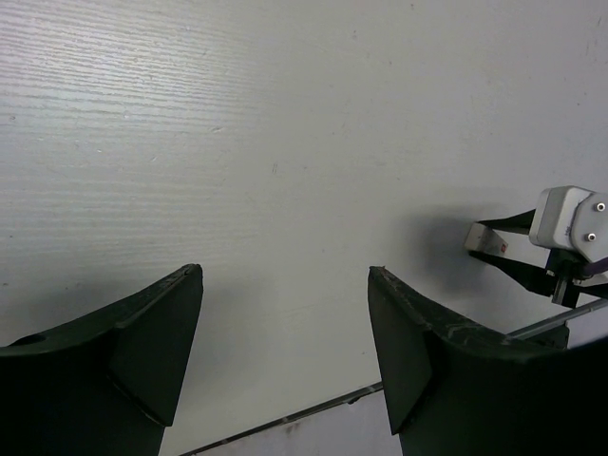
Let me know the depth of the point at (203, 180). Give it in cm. The depth is 24.1 cm.
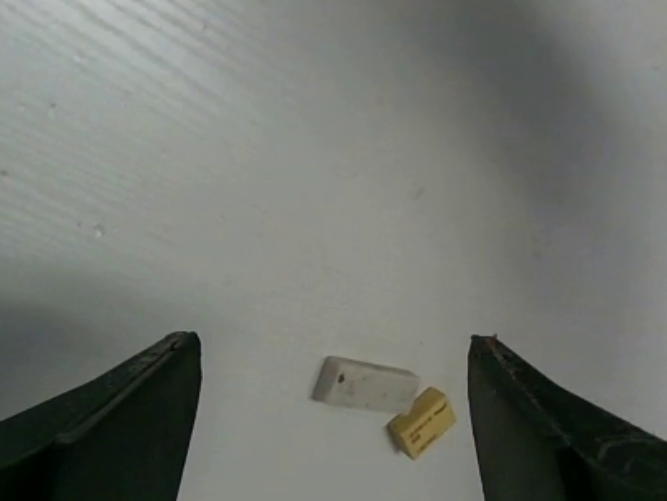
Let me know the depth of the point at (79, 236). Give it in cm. The depth is 22.1 cm.
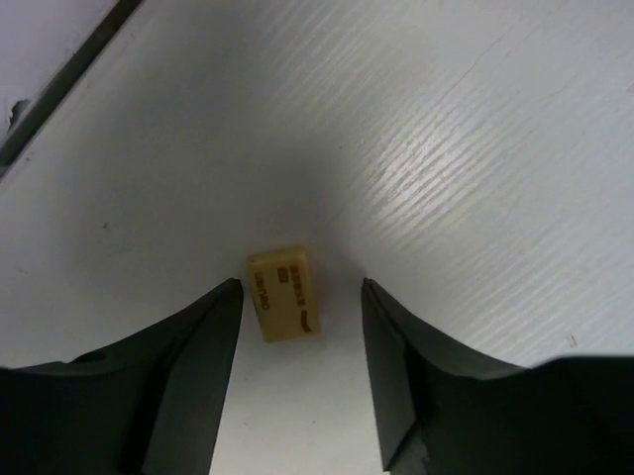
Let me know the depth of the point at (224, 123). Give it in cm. The depth is 13.1 cm.
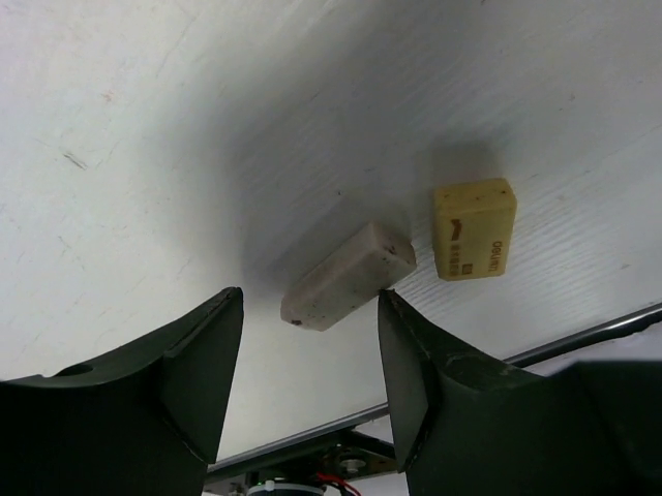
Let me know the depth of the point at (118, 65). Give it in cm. The depth is 9.7 cm.
